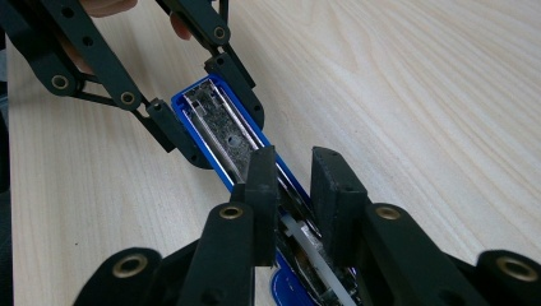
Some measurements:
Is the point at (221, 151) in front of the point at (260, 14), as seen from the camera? Yes.
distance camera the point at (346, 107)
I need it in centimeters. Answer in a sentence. That's 17.9 centimeters.
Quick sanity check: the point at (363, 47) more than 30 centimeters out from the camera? No.
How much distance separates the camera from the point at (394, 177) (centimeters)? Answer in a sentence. The point at (394, 177) sits about 15.5 centimeters away.
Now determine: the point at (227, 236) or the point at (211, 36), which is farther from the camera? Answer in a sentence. The more distant is the point at (211, 36).
